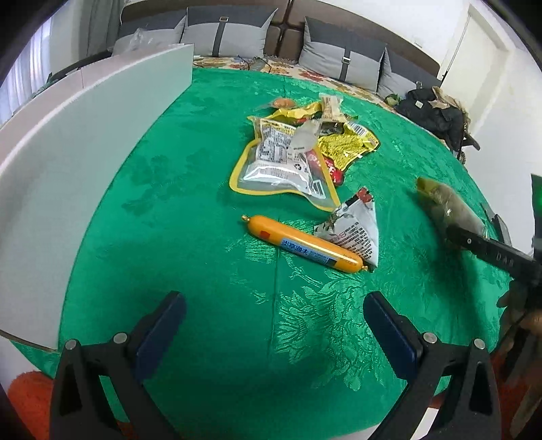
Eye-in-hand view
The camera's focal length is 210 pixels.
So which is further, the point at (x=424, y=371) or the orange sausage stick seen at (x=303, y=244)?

The orange sausage stick seen at (x=303, y=244)

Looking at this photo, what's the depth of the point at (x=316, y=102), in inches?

12in

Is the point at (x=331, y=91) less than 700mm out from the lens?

Yep

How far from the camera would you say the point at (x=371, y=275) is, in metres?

0.16m

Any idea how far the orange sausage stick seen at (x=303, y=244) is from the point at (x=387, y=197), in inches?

6in

